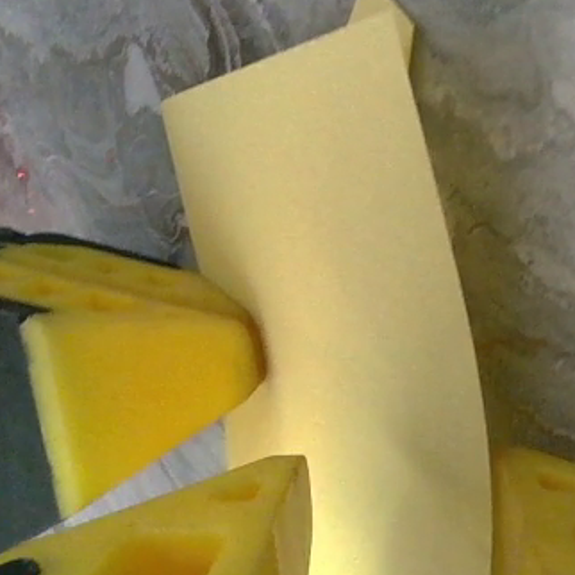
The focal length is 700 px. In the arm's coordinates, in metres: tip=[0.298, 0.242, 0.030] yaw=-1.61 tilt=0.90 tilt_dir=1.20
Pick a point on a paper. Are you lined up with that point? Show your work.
Paper: pixel (304, 170)
Where the gripper would land if it went straight down: (446, 461)
Offset right in the picture ~ -0.031 m
Offset up in the picture ~ 0.039 m
Picture right, in the arm's axes = (cos(yaw), sin(yaw)) = (cos(-1.61), sin(-1.61)) = (-0.039, -0.999)
Picture up, in the arm's axes = (-sin(yaw), cos(yaw)) = (0.999, -0.039)
Move = offset right * picture right + offset up * picture up = -0.031 * (-0.039, -0.999) + 0.039 * (0.999, -0.039) = (0.040, 0.029) m
New position = tip + move = (0.298, 0.242) + (0.040, 0.029) = (0.338, 0.271) m
Length of the move = sqrt(0.040**2 + 0.029**2) = 0.049 m
Lined up (within 0.02 m)? 0.049 >= 0.02, so no
